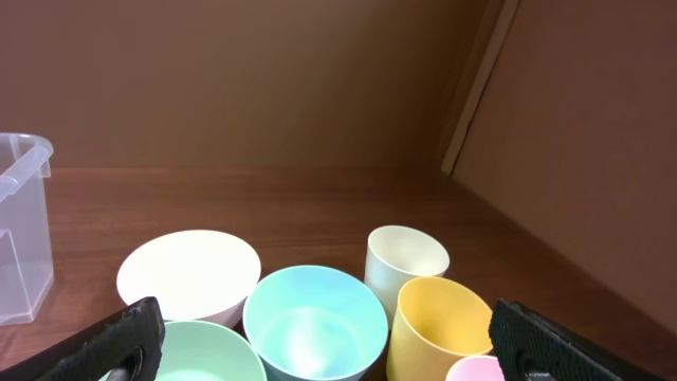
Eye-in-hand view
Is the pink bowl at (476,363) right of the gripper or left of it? right
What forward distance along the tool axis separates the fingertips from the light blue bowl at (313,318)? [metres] 0.182
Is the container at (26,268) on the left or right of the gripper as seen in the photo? left
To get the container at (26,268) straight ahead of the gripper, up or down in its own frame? down
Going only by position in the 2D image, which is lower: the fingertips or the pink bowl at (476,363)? the pink bowl at (476,363)
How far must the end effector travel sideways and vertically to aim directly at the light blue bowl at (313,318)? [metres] 0.022 to the left, then 0.184 down
